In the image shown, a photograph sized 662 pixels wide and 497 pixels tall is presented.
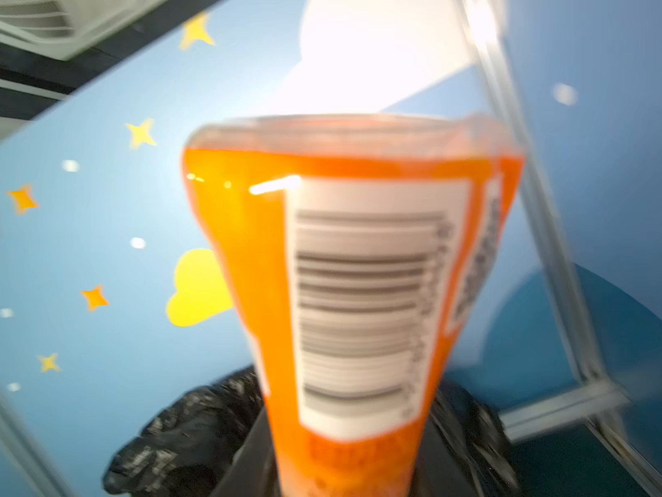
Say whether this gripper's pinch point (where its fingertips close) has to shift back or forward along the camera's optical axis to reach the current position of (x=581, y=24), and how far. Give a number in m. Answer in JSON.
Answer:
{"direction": "forward", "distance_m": 0.193}

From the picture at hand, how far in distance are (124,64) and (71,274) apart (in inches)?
15.03

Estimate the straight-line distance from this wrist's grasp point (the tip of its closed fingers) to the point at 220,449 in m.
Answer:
0.436

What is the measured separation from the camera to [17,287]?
21.75 inches

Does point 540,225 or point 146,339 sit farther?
point 146,339

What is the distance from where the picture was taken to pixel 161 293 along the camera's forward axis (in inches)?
21.74

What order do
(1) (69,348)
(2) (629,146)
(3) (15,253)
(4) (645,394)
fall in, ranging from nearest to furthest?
(2) (629,146)
(4) (645,394)
(3) (15,253)
(1) (69,348)

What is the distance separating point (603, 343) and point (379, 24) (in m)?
0.616

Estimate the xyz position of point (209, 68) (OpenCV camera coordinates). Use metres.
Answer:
(-0.202, -0.280, 0.445)

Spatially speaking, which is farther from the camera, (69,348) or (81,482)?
(81,482)

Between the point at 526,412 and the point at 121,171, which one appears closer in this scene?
the point at 121,171

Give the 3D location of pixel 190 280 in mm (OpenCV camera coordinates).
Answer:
(-272, 55, 544)

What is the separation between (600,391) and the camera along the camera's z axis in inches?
20.71

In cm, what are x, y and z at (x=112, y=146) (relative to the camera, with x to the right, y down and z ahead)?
(-38.6, -16.9, 48.0)

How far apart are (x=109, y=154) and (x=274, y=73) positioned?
324 mm

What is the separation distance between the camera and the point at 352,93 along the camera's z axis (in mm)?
452

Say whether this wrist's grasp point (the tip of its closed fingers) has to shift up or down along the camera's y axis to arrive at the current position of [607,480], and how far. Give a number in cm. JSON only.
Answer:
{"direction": "down", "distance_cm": 29.8}

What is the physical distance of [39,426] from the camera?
0.640 m

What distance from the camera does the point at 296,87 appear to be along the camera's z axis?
0.450 m

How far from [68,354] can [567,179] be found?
0.958m

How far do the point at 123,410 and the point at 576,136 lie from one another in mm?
940

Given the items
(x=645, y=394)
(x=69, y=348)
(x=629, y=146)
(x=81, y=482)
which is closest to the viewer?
(x=629, y=146)

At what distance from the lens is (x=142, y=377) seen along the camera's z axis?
60.3cm

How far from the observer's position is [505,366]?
0.584m

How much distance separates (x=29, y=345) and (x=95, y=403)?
0.173 metres

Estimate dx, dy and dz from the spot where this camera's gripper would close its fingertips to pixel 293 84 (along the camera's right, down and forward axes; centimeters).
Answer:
(-6.1, -30.0, 35.2)

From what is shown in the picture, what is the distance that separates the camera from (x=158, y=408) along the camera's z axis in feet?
2.048
